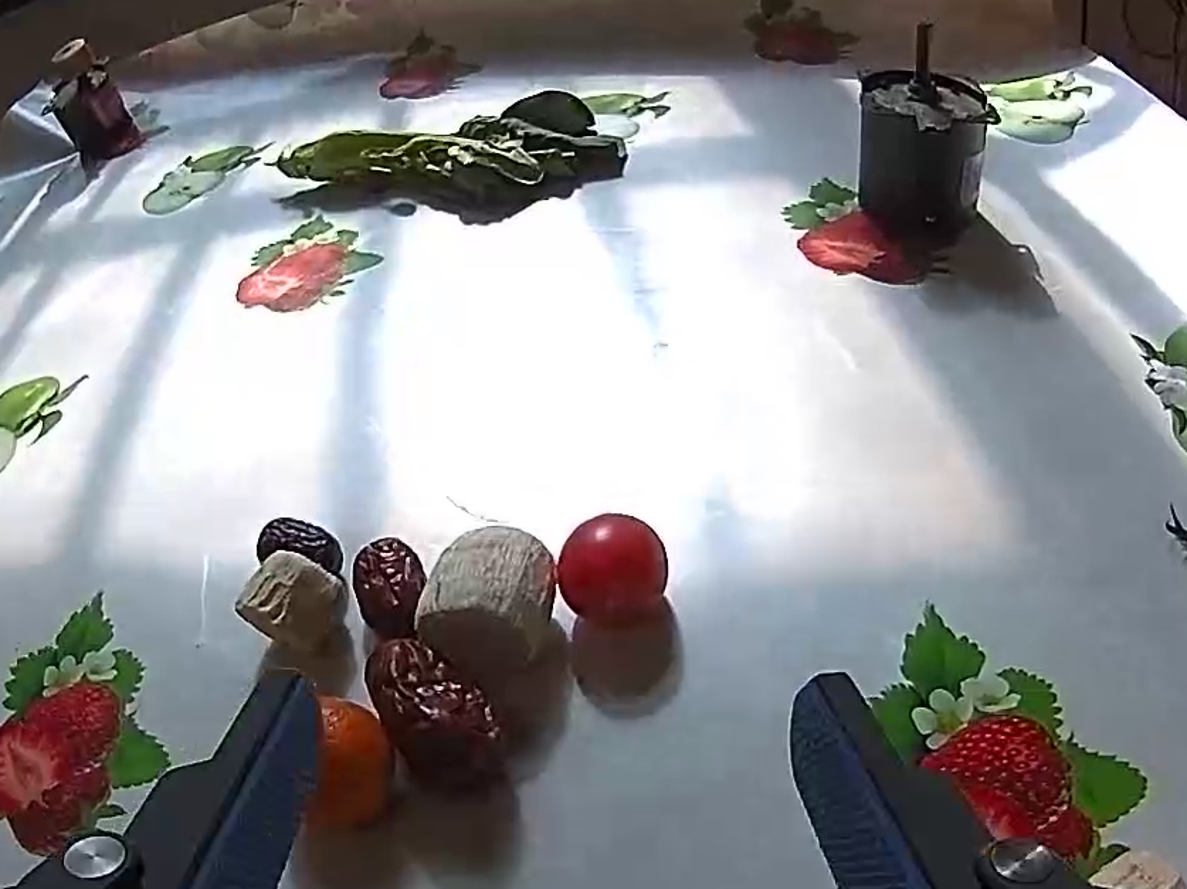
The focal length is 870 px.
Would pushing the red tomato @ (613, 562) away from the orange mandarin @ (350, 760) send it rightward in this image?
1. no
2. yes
2
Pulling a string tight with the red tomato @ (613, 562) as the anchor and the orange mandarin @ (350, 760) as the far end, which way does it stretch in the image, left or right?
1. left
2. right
1
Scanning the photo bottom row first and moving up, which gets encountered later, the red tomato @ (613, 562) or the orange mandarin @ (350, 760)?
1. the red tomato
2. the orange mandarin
1
